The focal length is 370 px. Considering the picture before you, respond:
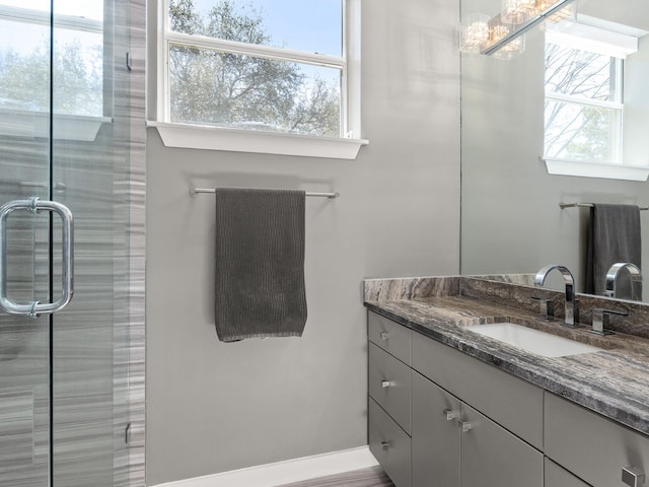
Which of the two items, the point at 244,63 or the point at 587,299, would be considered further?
the point at 244,63

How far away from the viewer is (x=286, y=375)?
168 centimetres

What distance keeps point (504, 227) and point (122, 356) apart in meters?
1.71

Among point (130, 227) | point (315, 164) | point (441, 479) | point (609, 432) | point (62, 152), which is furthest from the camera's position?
point (315, 164)

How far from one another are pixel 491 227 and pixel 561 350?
748mm

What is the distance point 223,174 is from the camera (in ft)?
5.18

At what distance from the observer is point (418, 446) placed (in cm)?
133

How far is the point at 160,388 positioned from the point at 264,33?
5.36ft

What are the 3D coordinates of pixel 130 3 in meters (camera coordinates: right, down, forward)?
(-0.76, -0.93, 1.43)

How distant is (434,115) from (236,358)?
153 centimetres

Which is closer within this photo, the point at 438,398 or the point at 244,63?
the point at 438,398

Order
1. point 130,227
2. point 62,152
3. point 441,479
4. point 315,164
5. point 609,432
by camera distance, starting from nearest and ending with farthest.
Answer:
point 609,432
point 62,152
point 441,479
point 130,227
point 315,164

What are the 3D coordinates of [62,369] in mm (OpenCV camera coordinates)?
(-663, 319, 929)

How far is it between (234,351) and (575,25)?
1.85 m

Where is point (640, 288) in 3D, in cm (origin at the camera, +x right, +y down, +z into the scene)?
(98, 14, 114)

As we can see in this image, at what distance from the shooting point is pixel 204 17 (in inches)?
64.4

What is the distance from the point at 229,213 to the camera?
149 centimetres

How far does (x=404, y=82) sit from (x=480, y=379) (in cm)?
143

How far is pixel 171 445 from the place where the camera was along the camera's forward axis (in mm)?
1542

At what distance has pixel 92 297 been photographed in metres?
1.13

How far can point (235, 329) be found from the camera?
1479 millimetres

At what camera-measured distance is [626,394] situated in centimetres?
70
